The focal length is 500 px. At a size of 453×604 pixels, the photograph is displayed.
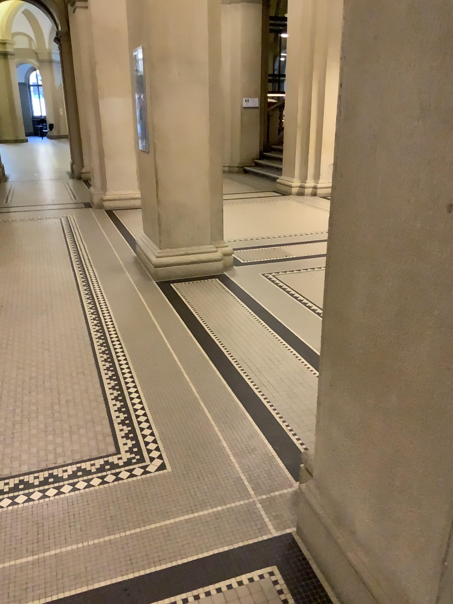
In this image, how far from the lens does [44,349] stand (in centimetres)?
345

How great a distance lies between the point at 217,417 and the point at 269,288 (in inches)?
79.9

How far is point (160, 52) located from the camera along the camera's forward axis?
4332 mm

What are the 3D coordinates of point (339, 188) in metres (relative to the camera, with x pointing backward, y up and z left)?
(-1.44, 0.31, -0.33)

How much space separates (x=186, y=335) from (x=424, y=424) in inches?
102

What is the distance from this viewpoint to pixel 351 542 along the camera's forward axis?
1597 millimetres

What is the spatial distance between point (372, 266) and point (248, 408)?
163 cm

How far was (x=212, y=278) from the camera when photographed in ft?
15.7

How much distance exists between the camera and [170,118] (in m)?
4.54

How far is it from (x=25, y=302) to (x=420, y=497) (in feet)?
12.3

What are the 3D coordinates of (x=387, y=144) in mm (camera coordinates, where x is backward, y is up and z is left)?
(-1212, 367, -391)

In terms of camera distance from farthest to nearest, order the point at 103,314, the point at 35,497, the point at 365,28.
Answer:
the point at 103,314, the point at 35,497, the point at 365,28

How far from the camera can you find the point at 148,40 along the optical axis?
430cm

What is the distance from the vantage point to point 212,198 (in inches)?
196

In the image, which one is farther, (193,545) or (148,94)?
(148,94)

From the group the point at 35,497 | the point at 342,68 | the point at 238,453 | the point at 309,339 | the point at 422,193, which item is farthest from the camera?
the point at 309,339

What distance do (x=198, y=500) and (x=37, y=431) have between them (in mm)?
970

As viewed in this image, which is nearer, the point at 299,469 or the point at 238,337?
the point at 299,469

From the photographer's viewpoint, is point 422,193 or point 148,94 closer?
point 422,193

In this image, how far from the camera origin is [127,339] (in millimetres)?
3598

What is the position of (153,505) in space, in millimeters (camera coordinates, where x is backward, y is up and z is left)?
(-2096, -877, 302)

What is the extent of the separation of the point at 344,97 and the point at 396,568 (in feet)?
4.25

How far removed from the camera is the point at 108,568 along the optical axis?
1799 mm
